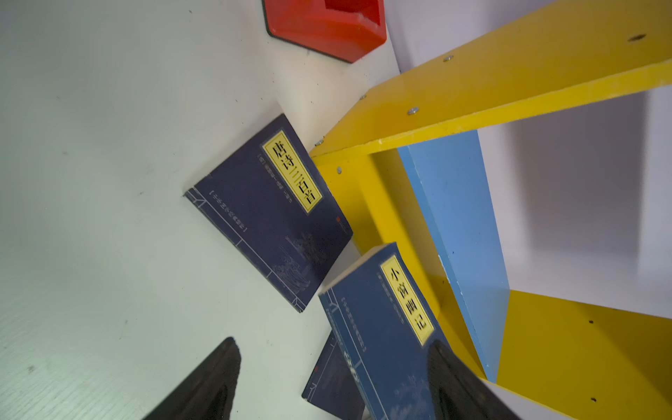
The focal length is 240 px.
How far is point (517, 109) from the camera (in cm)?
16.4
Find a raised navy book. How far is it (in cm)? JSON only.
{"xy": [382, 326], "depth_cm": 21.6}
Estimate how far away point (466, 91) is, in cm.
21.4
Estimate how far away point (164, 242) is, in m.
0.207
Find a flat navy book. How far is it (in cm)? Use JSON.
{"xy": [268, 214], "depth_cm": 27.2}
